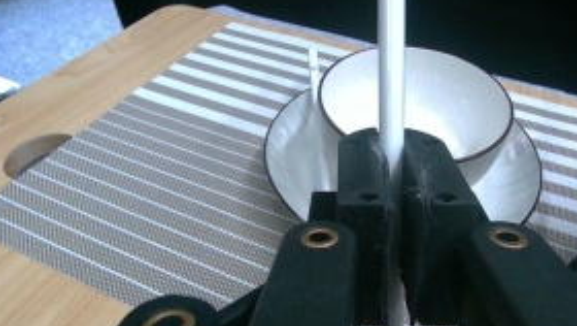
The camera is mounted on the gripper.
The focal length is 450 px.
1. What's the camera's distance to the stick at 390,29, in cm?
Approx. 9.4 centimetres
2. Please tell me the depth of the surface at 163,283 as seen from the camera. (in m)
Approx. 0.261 metres
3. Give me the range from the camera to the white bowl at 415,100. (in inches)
Approx. 11.7 inches
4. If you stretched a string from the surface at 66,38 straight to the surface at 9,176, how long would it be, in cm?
Approx. 162.0 centimetres
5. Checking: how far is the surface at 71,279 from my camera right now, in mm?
Approx. 268 millimetres
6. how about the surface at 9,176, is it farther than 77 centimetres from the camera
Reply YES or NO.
NO
